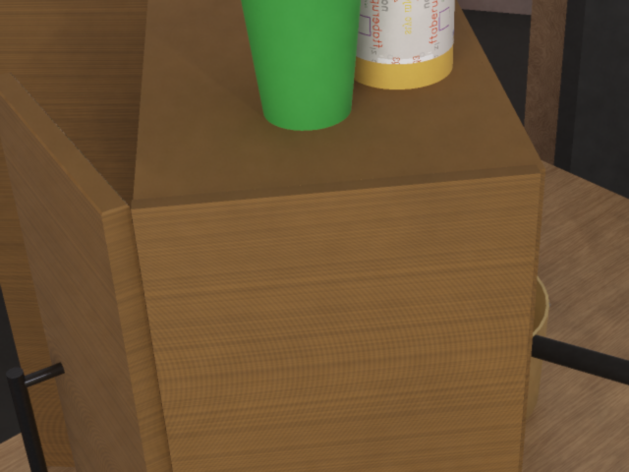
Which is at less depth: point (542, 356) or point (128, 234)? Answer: Point (128, 234) is in front.
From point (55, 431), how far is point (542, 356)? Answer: 0.477 meters or so.
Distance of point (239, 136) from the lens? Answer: Looks like 0.574 meters.
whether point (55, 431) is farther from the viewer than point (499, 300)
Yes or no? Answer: yes
